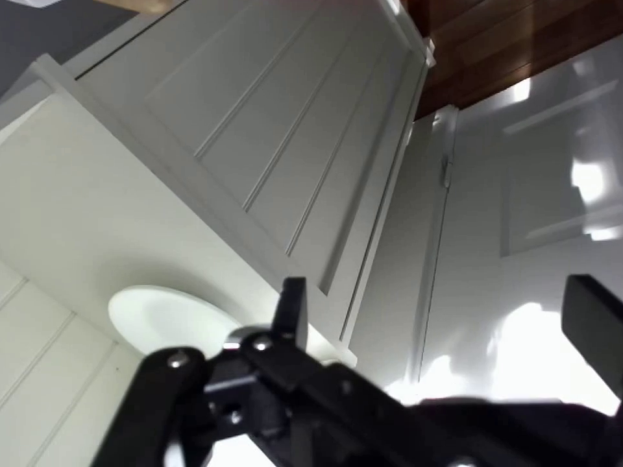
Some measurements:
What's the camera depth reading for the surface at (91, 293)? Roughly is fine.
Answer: The range from the camera to the surface at (91, 293) is 541mm.
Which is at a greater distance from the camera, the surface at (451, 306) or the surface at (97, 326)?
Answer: Of the surface at (451, 306) and the surface at (97, 326), the one sitting further away is the surface at (451, 306).
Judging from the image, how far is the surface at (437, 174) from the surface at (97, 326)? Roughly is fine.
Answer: The straight-line distance between the surface at (437, 174) and the surface at (97, 326) is 743mm.
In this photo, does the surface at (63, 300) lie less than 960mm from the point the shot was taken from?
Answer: yep
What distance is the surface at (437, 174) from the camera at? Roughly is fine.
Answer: The surface at (437, 174) is at a depth of 1051mm.
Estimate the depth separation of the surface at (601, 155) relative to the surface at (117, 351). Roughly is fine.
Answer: The difference in camera distance, the surface at (601, 155) minus the surface at (117, 351), is 152mm.
